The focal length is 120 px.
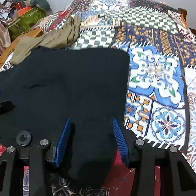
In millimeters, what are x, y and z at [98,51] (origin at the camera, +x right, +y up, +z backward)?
(2, 80, -191)

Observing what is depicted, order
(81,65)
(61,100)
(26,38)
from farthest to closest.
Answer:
(26,38)
(81,65)
(61,100)

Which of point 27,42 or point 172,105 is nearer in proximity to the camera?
point 172,105

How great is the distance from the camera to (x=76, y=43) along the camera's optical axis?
0.283 metres

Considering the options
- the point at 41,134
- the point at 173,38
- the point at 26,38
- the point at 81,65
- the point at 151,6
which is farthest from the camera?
the point at 26,38

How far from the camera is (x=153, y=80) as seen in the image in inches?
7.54

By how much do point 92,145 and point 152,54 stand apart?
0.209 meters

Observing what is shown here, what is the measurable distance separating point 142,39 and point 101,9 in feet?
1.185

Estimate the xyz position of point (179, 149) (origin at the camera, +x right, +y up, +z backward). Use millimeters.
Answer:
(115, -72, -120)

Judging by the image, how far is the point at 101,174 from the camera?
10.6 centimetres

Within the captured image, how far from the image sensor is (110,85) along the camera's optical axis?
0.533ft

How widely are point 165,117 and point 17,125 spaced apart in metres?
0.232

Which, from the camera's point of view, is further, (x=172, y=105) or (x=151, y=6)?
(x=151, y=6)

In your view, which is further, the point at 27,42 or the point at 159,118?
the point at 27,42

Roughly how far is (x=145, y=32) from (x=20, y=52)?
0.479 metres

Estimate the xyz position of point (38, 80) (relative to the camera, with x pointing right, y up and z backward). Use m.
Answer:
(-0.101, 0.029, -0.178)

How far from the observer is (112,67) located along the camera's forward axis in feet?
0.566

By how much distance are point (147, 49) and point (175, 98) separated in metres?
0.123

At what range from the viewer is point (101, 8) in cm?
44.0

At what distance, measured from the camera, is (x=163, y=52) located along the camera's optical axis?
8.92 inches

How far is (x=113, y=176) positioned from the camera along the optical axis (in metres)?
0.103

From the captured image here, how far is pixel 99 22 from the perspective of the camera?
304 millimetres

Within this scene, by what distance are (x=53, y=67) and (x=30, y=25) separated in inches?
48.69
